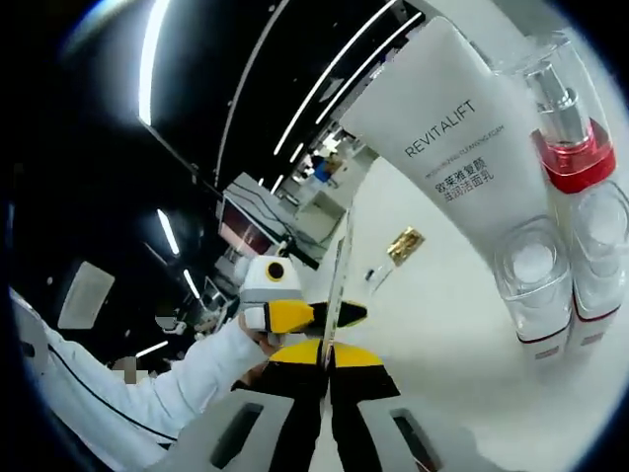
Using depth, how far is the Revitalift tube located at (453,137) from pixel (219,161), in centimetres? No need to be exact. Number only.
429

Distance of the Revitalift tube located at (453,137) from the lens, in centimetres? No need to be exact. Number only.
5

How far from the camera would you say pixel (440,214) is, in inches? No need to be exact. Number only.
11

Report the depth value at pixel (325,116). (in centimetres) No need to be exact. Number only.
449

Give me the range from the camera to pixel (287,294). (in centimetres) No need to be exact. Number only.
26

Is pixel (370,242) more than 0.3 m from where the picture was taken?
yes

